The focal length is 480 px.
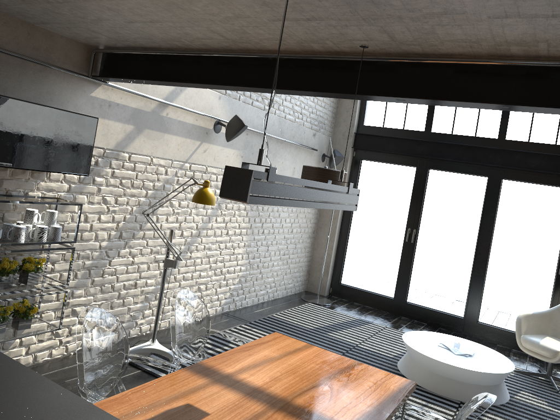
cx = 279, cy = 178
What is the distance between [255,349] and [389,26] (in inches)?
74.2

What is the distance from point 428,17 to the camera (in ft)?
6.44

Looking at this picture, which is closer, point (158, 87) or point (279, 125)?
point (158, 87)

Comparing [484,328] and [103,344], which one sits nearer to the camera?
[103,344]

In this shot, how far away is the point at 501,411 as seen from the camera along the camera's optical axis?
170 inches

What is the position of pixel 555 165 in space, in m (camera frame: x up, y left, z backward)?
(0.17, -3.62, -6.35)

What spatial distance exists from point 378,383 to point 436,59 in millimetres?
1720

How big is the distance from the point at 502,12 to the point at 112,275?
3.66 m

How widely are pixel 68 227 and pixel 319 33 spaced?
100 inches

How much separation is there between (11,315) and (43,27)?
6.70ft

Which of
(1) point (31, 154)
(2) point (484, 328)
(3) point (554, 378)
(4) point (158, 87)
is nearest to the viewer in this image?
(1) point (31, 154)

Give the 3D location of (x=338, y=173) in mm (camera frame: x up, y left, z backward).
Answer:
(65, -697, -5794)

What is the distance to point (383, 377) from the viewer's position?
2692mm

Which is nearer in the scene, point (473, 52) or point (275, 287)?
point (473, 52)

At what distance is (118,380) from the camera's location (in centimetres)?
247

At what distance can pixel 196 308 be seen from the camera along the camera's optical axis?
3060 mm

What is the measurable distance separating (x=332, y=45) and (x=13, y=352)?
123 inches

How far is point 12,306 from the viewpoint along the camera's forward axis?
3285 mm

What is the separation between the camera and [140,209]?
14.5 feet

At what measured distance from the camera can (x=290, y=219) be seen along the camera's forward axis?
7.00 metres

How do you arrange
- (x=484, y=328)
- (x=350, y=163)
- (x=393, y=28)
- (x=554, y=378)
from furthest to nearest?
(x=350, y=163), (x=484, y=328), (x=554, y=378), (x=393, y=28)

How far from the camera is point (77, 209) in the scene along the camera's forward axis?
3839mm

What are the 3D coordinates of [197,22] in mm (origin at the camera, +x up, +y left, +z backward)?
(836, 443, -2588)
